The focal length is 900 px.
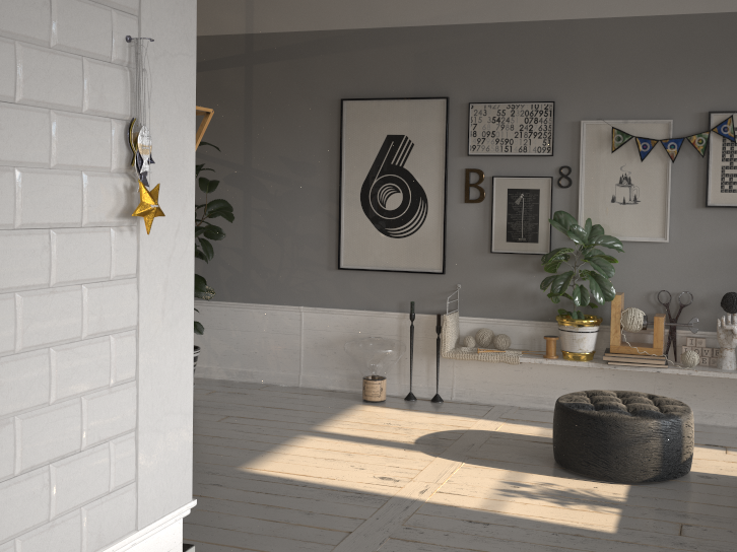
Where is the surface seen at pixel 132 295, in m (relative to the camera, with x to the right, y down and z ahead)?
(-0.54, 0.04, 2.10)

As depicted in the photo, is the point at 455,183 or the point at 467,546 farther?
the point at 455,183

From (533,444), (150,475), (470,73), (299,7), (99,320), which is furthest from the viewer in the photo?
(299,7)

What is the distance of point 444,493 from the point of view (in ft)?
14.1

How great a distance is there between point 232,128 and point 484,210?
6.76 ft

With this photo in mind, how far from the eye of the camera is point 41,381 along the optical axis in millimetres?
1838

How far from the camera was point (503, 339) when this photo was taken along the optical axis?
6.00 m

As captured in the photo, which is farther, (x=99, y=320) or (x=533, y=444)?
(x=533, y=444)

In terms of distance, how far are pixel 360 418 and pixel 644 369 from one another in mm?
1809

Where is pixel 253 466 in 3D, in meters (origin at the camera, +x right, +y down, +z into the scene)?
(-0.59, 0.98, 4.73)

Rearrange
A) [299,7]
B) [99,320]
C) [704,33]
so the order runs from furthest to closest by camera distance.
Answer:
[299,7]
[704,33]
[99,320]

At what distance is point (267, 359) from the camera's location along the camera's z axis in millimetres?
6860

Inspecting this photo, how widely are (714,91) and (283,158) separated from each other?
3057 millimetres

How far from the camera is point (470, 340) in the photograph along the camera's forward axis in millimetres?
6113

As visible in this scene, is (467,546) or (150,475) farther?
(467,546)

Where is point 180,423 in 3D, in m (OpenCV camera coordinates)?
(-0.47, 0.37, 2.32)

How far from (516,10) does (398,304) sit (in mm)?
2200

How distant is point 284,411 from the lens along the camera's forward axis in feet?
19.5

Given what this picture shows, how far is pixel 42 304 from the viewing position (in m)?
1.83

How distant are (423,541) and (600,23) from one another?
12.1 feet

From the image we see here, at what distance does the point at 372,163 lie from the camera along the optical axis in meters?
6.41

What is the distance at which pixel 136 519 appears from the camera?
7.13ft

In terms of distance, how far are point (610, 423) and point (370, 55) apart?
325 cm
